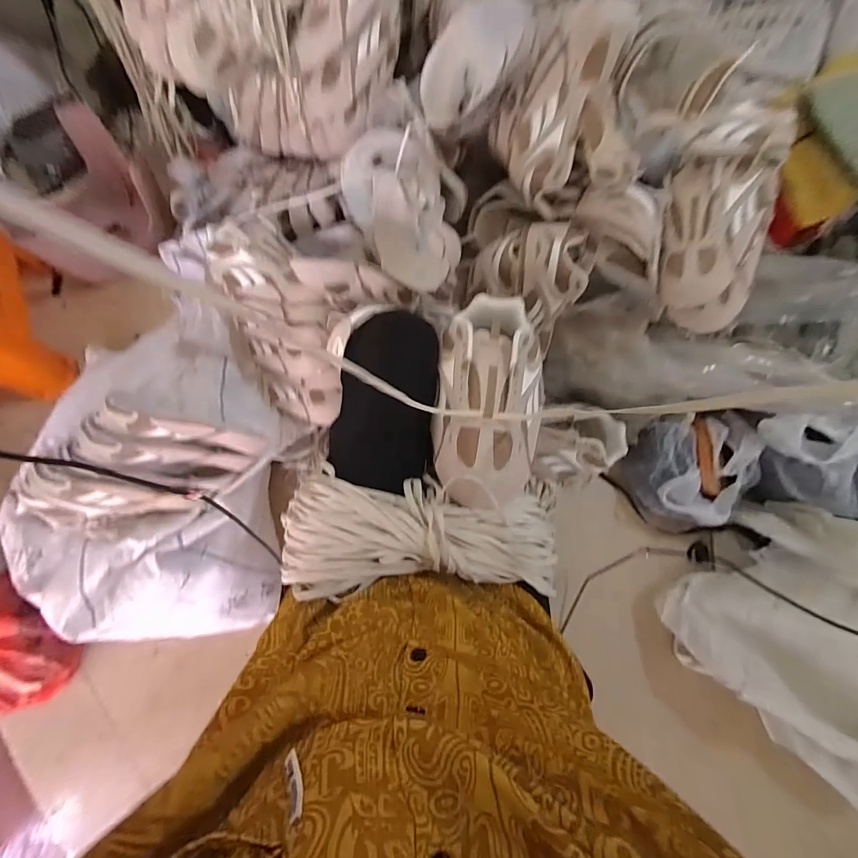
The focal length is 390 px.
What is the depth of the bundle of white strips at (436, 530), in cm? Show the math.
Endpoints: (283, 530), (553, 530)
Actual size ≈ 28.6 cm
Size in the image = 553 - 283 = 270 px
Depth = focal length × actual size / size in the image = 390 × 28.6 / 270 = 41.3 cm
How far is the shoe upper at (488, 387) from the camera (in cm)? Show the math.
Endpoints: (496, 296), (473, 508)
Actual size ≈ 25.3 cm
Size in the image = √((496 - 473)² + (508 - 296)²) = 213 px
Depth = focal length × actual size / size in the image = 390 × 25.3 / 213 = 46.3 cm
